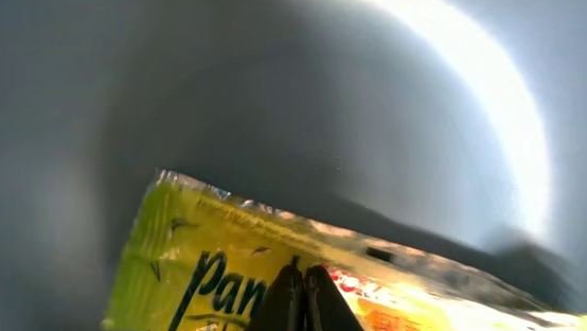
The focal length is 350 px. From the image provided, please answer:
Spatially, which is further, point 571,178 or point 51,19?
point 571,178

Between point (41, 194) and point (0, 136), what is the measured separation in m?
0.019

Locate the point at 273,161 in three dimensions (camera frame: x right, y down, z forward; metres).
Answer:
(-0.006, -0.001, 0.107)

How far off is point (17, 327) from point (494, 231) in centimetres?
15.1

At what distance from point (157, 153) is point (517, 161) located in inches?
4.68

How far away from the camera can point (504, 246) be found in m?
0.117

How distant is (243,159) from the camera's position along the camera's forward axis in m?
0.106

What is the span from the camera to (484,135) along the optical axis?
0.114m

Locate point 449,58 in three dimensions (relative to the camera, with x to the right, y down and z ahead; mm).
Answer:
(52, -35, 112)

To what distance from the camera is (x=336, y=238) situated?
10.6 cm

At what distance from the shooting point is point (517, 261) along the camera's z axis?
118 millimetres

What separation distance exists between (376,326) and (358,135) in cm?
5.9

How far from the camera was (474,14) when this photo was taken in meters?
0.112

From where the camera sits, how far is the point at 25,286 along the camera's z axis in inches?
3.94

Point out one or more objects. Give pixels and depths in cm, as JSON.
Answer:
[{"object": "wrapper", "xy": [213, 278], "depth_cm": 10.1}]

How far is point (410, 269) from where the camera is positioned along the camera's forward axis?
109 millimetres

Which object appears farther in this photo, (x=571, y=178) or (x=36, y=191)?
(x=571, y=178)
